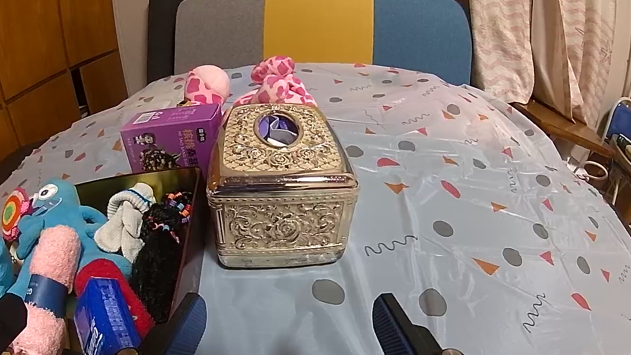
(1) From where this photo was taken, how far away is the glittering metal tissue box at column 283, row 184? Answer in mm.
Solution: The distance between the lens and the glittering metal tissue box at column 283, row 184 is 207 mm.
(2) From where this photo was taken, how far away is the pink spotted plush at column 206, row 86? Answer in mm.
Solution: The distance between the lens and the pink spotted plush at column 206, row 86 is 375 mm.
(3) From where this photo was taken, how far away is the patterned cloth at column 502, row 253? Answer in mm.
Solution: The distance between the lens and the patterned cloth at column 502, row 253 is 272 mm.
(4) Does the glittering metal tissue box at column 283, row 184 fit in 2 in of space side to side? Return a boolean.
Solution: False
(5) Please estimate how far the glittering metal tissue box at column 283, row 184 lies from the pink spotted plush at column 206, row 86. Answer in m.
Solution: Measured point to point, the glittering metal tissue box at column 283, row 184 and the pink spotted plush at column 206, row 86 are 0.261 m apart.
